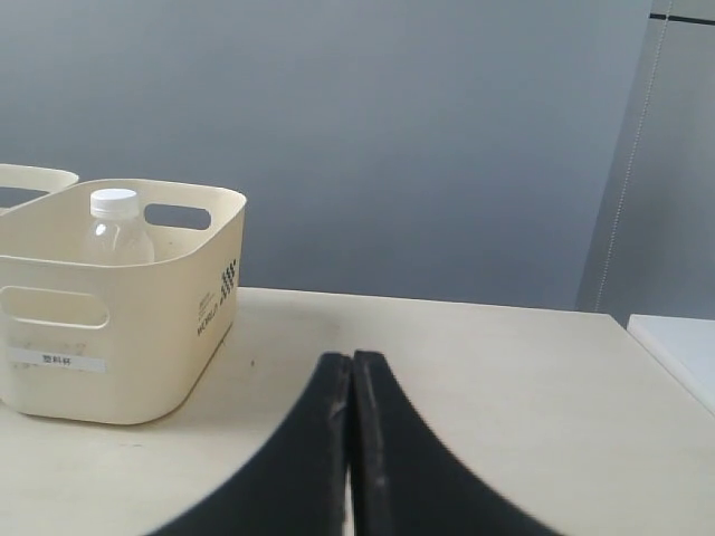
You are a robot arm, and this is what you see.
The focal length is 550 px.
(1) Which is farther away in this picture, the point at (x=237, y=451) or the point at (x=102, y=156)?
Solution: point at (x=102, y=156)
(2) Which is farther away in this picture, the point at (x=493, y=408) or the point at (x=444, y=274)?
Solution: point at (x=444, y=274)
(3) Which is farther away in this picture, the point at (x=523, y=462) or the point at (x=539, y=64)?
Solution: point at (x=539, y=64)
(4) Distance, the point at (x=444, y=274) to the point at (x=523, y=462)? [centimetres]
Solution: 57.7
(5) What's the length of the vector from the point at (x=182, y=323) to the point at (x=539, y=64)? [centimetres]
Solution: 70.9
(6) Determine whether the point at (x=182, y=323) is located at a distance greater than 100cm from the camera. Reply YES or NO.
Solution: NO
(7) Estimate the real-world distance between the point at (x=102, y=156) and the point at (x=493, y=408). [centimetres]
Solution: 75.1
